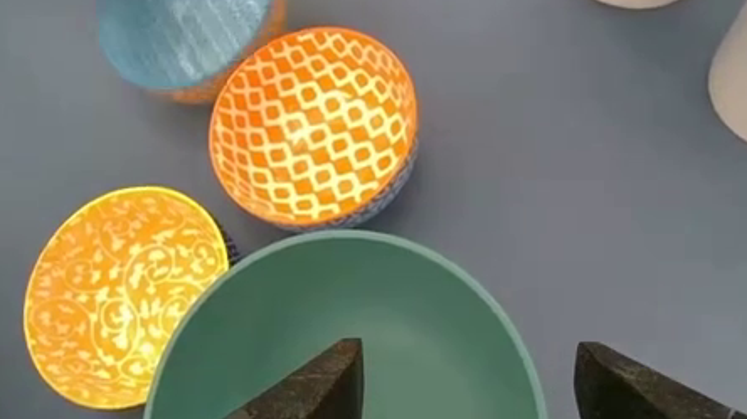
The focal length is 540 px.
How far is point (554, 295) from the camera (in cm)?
31.2
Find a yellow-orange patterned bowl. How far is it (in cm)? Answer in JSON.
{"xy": [137, 253], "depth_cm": 33.1}
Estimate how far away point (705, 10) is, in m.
0.347
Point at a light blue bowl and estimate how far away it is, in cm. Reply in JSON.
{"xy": [185, 14], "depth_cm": 36.0}
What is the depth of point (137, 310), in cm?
33.0
